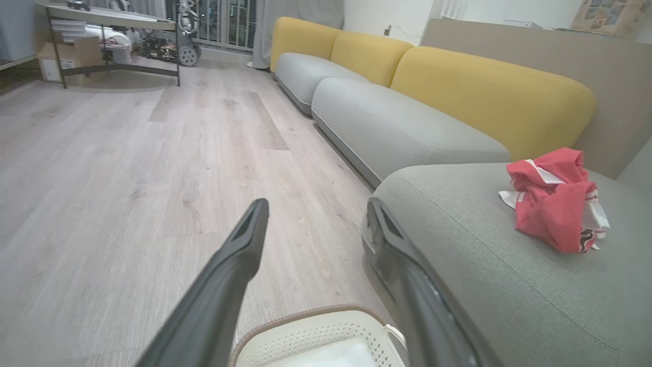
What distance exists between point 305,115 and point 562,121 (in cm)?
153.5

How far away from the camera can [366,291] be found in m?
0.71

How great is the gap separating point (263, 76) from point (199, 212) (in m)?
2.45

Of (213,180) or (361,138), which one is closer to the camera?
(213,180)

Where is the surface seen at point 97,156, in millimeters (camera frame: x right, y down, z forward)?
(-929, -72, 987)

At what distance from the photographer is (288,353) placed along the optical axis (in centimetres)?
48.2

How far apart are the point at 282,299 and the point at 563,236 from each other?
0.60 metres

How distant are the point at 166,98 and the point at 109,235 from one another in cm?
130.9

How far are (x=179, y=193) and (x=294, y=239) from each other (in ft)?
1.50

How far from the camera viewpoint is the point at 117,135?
115.5 centimetres

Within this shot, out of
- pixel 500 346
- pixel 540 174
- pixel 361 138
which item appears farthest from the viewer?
pixel 361 138

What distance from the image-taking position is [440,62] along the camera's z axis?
1506mm

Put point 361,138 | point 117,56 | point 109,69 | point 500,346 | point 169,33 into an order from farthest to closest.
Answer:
point 169,33 → point 117,56 → point 109,69 → point 361,138 → point 500,346

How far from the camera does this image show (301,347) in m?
0.49

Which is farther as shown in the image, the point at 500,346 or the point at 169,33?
the point at 169,33

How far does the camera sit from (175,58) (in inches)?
101.08

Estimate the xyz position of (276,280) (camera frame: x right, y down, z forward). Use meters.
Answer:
(-0.130, 0.290, 0.681)

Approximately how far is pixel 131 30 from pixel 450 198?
3.34 metres

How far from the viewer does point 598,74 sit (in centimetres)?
102.3

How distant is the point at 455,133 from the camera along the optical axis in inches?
40.36

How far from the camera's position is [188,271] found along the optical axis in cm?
64.7

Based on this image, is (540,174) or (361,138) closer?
(540,174)

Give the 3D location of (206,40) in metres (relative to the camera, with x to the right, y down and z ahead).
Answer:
(-1.535, -1.743, 3.193)
